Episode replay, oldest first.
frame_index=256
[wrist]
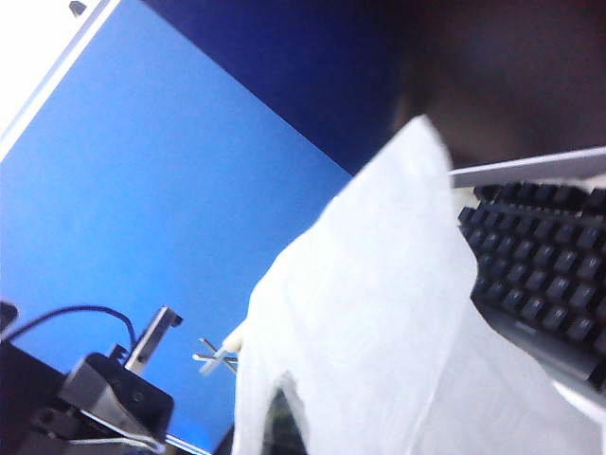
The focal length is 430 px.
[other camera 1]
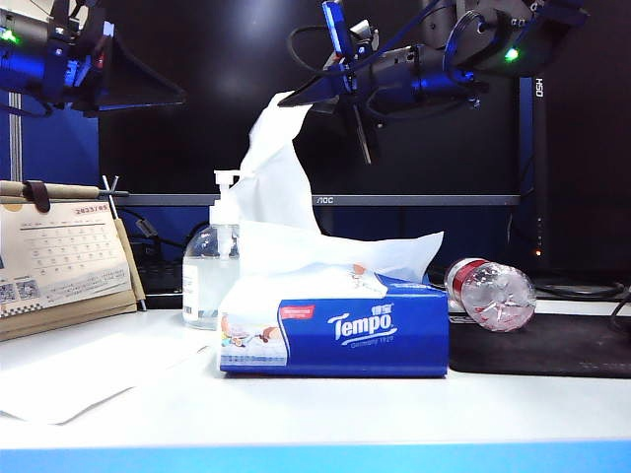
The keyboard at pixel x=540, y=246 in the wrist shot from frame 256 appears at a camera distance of 32 centimeters.
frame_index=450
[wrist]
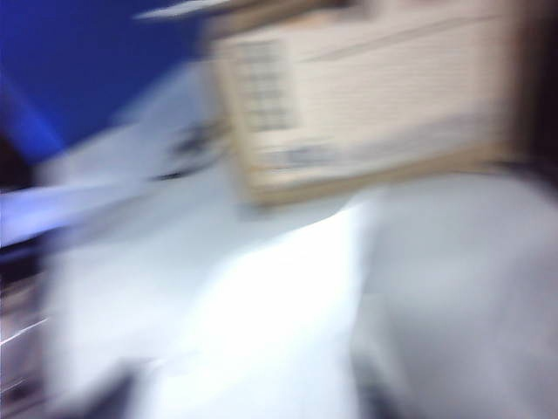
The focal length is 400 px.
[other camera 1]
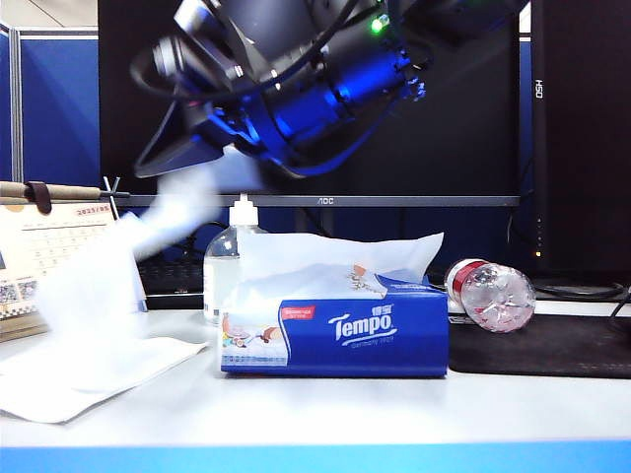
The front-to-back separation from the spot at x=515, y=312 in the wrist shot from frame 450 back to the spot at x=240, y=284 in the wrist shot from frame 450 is 6 centimeters.
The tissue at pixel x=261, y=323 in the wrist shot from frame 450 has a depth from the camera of 26 centimeters.
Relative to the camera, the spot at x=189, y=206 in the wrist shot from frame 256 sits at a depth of 55 centimeters.
